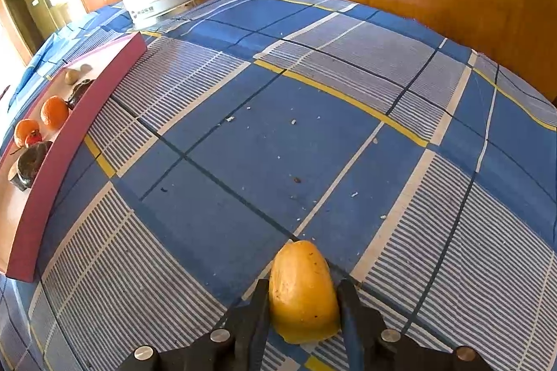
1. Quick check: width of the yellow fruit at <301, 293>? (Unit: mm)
That'd be about 27 millimeters.
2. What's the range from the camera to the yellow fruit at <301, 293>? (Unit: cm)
9.9 centimeters or so.
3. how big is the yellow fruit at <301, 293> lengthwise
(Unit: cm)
close to 4.4 centimeters
